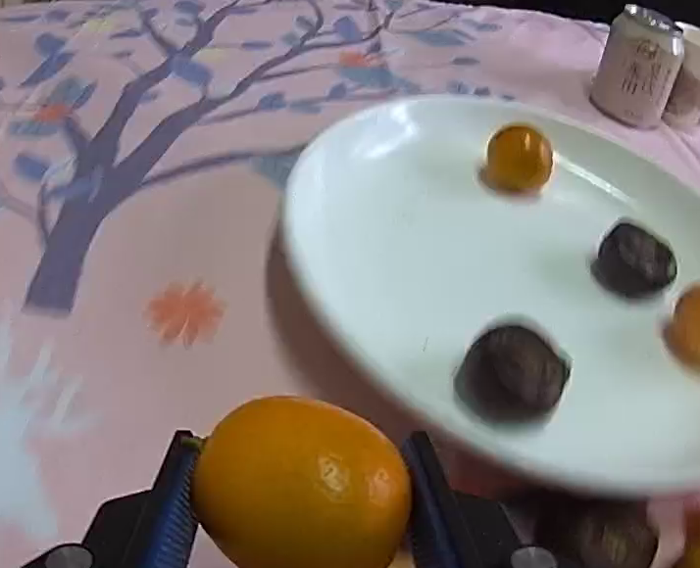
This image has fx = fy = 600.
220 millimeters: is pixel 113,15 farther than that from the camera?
yes
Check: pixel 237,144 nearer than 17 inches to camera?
yes
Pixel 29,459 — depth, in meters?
~0.19 meters
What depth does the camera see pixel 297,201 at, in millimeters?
~251 millimeters
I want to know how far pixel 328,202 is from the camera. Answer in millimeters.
~275 millimeters
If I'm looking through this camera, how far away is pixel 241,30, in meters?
~0.47 meters
